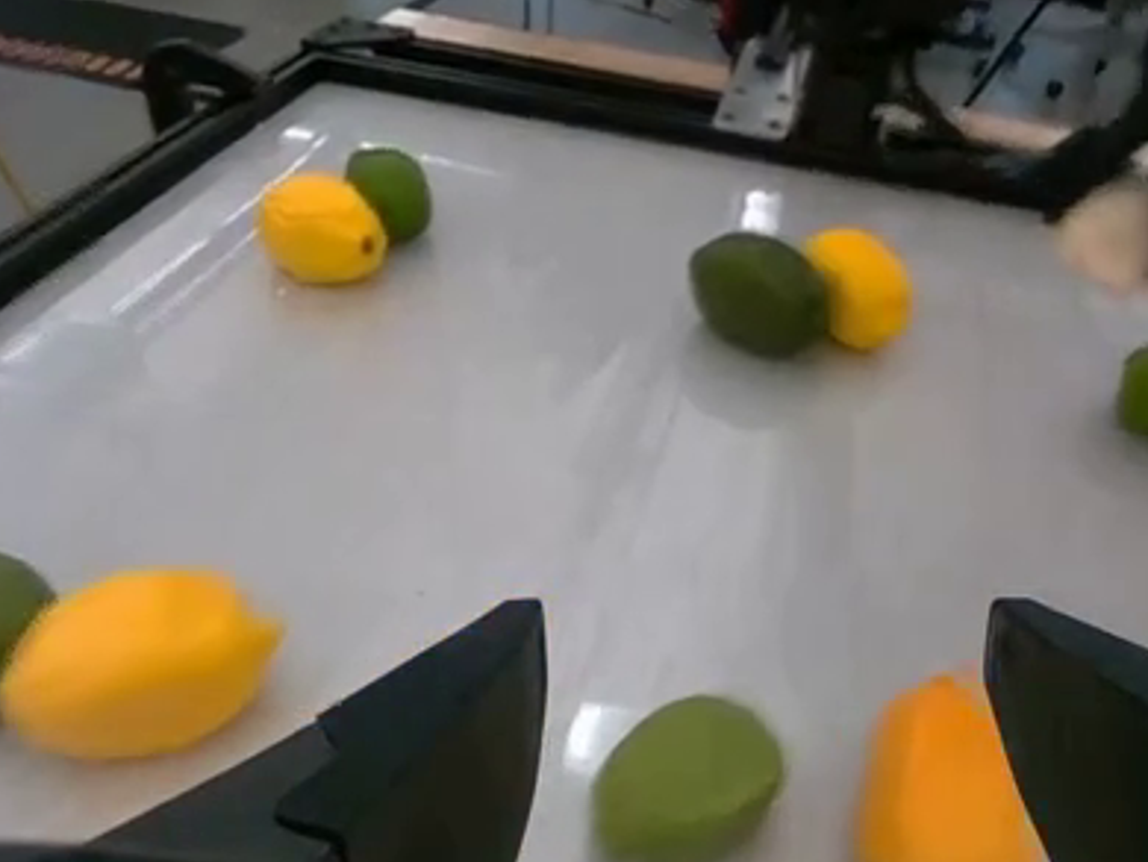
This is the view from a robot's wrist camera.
The photo places the dark green oval toy fruit @ (760,289) at a depth of 44.3 centimetres.
From the image, the width of the dark green oval toy fruit @ (760,289) is estimated at 6.3 centimetres.
